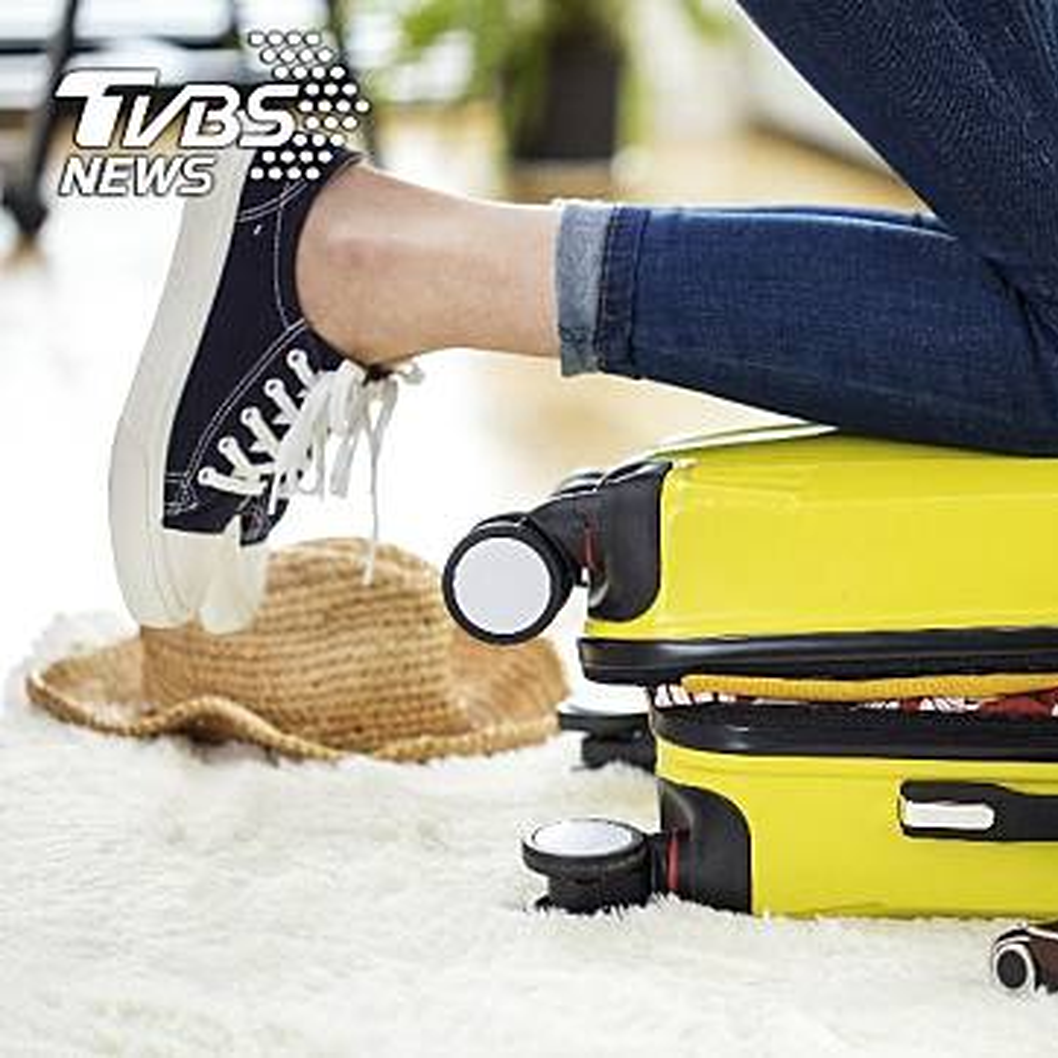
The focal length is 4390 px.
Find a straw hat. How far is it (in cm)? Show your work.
Position in the image: (320, 670)
Edge pixels: (27, 682), (559, 664)
Apparent size = √((559 − 27)² + (682 − 664)²) = 532 px
Real size ≈ 27.4 cm
Depth = focal length × real size ÷ apparent size = 4390 × 27.4 ÷ 532 = 226.1 cm
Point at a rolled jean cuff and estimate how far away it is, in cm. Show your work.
Position in the image: (597, 284)
Edge pixels: (594, 369), (597, 203)
Apparent size = √((597 − 594)² + (369 − 203)²) = 166 px
Real size ≈ 7.8 cm
Depth = focal length × real size ÷ apparent size = 4390 × 7.8 ÷ 166 = 206.3 cm
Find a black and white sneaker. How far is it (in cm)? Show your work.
Position in the image: (229, 404)
Edge pixels: (182, 621), (276, 176)
Apparent size = √((276 − 182)² + (621 − 176)²) = 455 px
Real size ≈ 21.6 cm
Depth = focal length × real size ÷ apparent size = 4390 × 21.6 ÷ 455 = 208.4 cm
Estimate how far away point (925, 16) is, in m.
2.007
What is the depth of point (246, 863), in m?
2.032
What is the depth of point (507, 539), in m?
1.960
